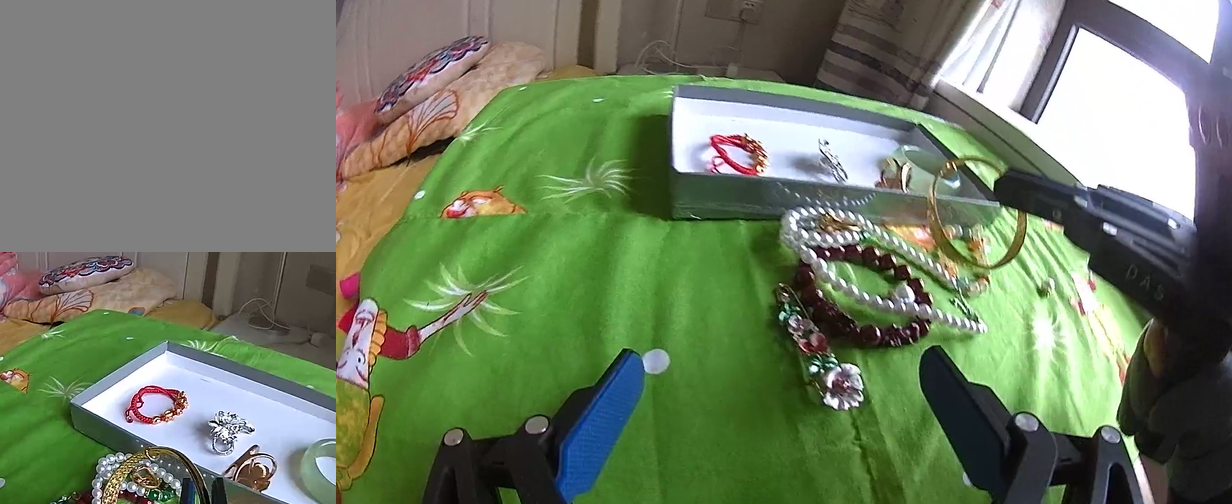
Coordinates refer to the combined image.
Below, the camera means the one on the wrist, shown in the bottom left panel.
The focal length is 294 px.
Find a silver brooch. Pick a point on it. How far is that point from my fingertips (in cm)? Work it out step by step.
Where the fingertips would meet: pixel (202, 497), depth ≈ 12.9 cm
Silver brooch: pixel (229, 428), depth ≈ 27.5 cm
Ahead = object depth - fingertip depth = 27.5 - 12.9 = 14.6 cm
Right of the fingertips ≈ 2.7 cm
Down from the fingertips ≈ -2.5 cm
Distance = √(ahead² + right² + down²) = √(14.6² + 2.7² + (-2.5)²) = 15.1 cm
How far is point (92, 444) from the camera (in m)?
0.258
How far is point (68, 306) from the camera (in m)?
0.852
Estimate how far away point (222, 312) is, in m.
1.107
